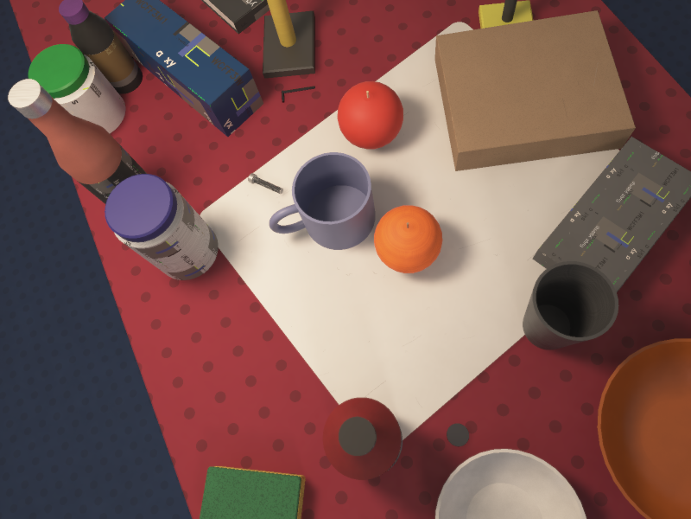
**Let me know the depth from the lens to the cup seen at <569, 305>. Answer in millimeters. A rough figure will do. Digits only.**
571

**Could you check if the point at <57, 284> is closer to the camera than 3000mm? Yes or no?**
Yes.

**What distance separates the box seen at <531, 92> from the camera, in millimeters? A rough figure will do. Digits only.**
636

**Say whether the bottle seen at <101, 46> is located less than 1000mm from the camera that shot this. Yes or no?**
Yes.

